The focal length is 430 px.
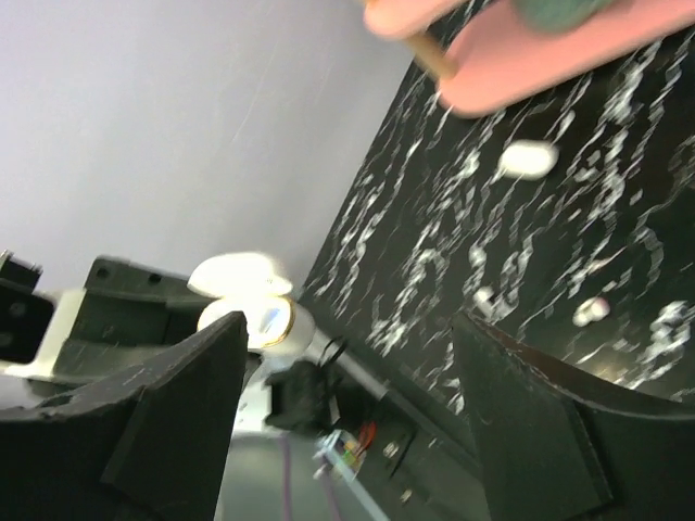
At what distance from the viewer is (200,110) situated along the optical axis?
643 millimetres

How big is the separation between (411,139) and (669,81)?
13.89 inches

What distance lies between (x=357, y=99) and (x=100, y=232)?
19.11 inches

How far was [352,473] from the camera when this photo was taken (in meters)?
0.574

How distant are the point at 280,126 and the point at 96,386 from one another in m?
0.686

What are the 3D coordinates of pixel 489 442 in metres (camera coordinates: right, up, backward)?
(0.036, -0.046, -0.110)

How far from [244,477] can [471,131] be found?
0.681m

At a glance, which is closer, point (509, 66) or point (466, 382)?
point (466, 382)

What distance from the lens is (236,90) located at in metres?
0.660

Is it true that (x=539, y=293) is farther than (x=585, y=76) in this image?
No

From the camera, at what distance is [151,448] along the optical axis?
7.9 centimetres

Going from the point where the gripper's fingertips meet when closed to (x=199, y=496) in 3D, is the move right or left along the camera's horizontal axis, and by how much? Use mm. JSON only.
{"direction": "left", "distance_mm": 36}

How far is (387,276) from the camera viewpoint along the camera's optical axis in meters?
0.646

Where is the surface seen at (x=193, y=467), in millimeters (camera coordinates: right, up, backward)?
(-37, -48, -100)

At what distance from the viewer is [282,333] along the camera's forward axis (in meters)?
0.181

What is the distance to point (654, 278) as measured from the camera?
1.285ft

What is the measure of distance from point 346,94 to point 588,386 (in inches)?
29.87

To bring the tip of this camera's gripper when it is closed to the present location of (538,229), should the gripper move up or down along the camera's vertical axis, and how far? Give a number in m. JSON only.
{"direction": "up", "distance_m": 0.061}

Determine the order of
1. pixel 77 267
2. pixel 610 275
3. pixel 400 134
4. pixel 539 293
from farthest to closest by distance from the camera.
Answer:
pixel 400 134, pixel 77 267, pixel 539 293, pixel 610 275

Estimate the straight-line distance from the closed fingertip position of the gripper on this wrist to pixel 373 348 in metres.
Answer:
0.486

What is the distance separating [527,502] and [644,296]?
388mm

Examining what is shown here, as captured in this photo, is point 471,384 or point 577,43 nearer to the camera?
point 471,384

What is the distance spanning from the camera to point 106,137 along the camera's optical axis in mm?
592

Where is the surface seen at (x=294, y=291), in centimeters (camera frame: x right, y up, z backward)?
(-11.2, -5.2, -83.9)

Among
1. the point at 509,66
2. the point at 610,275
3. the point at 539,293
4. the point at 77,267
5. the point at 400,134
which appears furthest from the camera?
the point at 400,134

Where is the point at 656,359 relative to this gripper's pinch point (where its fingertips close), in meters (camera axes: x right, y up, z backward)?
(0.271, -0.064, -0.223)

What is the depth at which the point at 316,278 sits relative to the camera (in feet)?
2.536
